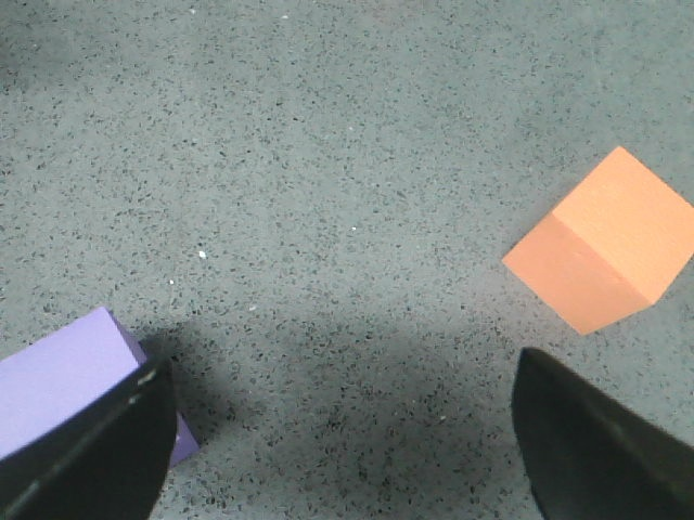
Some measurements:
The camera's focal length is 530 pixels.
The purple cube located at 55,397 - up or down from the gripper axis in the wrist image?
A. up
B. down
=> B. down
What's the straight-line gap from fingertip to the orange cube located at 603,243?
A. 14.7 inches
B. 3.3 inches
C. 30.9 inches
D. 7.0 inches
=> D. 7.0 inches
Operator question: is the purple cube located at 55,397 to the gripper's left in this view?
A. Yes
B. No
=> A. Yes
Forward gap along the approach axis between gripper tips and the purple cube located at 55,397?
A. 2.4 inches
B. 1.5 inches
=> A. 2.4 inches
